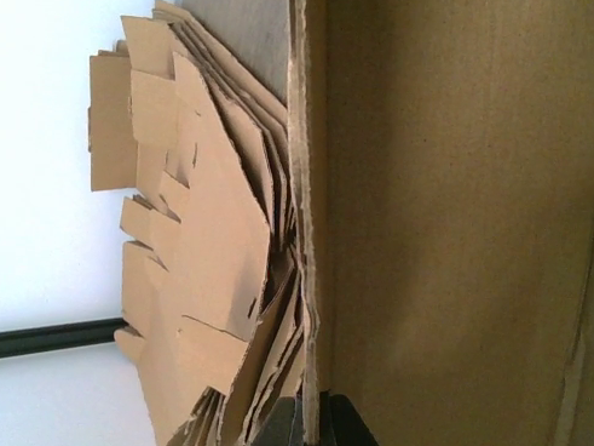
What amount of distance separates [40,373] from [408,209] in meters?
0.766

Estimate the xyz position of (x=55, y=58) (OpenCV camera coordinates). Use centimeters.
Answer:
(-26.8, -18.1, 53.9)

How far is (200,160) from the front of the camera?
45.2 cm

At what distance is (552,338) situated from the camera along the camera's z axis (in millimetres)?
142

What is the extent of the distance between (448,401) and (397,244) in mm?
52

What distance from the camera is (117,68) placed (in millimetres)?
551

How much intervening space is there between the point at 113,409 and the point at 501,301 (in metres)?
0.712

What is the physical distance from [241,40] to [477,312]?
33.5cm

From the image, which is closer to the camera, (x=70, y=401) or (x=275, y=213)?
(x=275, y=213)

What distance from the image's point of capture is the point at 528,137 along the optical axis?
127 millimetres

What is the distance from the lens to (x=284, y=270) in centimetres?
29.8

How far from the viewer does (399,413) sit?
0.436 ft

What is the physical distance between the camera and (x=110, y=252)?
72.3cm

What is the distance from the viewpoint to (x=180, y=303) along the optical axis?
0.541 metres

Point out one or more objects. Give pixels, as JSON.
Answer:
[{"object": "box", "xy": [309, 258]}]

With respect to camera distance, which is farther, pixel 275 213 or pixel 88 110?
pixel 88 110

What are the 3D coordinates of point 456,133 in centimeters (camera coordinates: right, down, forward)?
(4.2, -2.3, 12.5)

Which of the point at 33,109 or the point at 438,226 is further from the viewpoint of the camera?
the point at 33,109
